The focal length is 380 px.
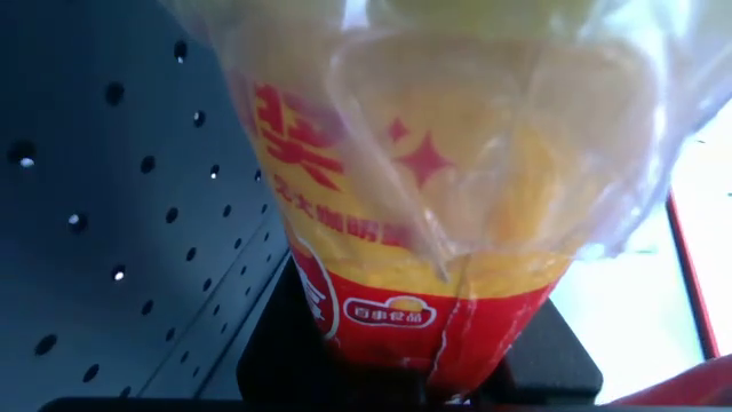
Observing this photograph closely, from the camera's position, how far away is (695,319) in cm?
26.3

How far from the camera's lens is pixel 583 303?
25.8 centimetres

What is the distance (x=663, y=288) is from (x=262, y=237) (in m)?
0.289

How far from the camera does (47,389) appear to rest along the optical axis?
11.4 cm

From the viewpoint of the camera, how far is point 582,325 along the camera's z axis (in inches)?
9.66

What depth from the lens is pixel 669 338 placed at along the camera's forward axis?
250mm

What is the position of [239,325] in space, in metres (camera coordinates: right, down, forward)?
(-0.076, 0.069, 0.227)

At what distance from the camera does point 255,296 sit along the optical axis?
0.775 feet

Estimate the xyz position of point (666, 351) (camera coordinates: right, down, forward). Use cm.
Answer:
(19.3, 9.1, 24.2)

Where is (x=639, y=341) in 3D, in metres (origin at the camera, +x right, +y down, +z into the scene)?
(0.178, 0.085, 0.244)

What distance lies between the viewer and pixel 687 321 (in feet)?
0.858

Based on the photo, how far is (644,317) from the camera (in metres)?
0.257

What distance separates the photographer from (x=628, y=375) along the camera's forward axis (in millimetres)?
226
